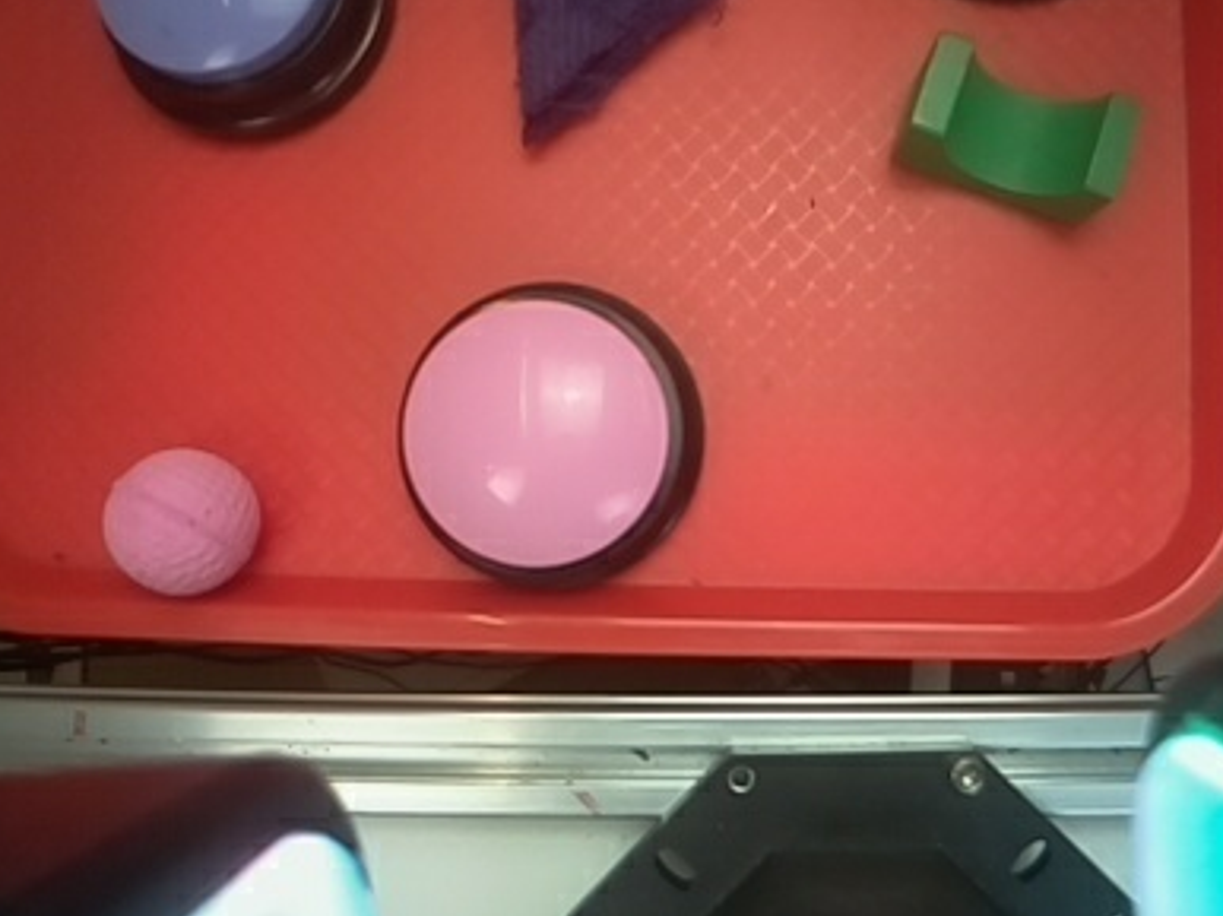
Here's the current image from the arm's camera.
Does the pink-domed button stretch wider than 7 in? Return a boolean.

False

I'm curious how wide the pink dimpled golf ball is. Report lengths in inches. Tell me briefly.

The pink dimpled golf ball measures 1.6 in across.

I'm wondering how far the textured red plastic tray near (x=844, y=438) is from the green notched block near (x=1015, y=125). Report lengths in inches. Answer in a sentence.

The real-world distance between the green notched block and the textured red plastic tray is approximately 4.0 in.

